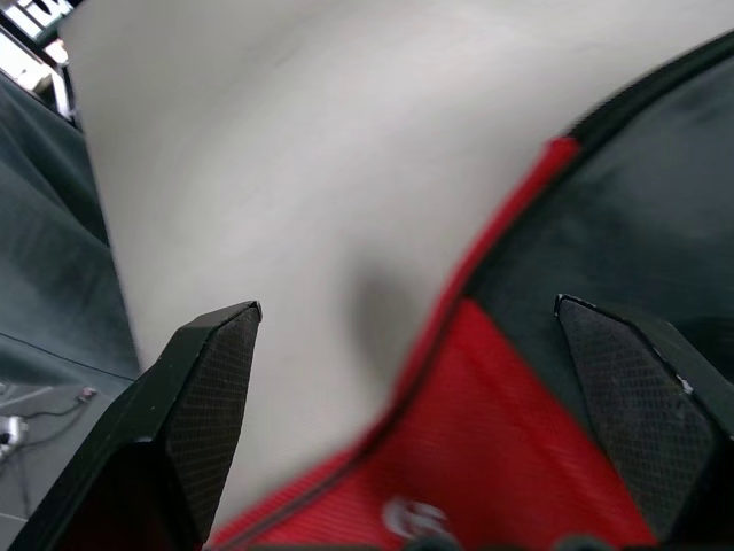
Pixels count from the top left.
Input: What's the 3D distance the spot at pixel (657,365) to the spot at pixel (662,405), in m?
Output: 0.006 m.
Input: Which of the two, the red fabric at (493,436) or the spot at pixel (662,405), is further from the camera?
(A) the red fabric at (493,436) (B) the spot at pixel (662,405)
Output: (A)
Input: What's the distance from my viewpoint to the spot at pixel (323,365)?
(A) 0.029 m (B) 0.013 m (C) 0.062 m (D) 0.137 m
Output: (D)
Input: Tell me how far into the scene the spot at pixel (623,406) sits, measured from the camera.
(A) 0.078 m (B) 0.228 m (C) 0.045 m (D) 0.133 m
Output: (A)
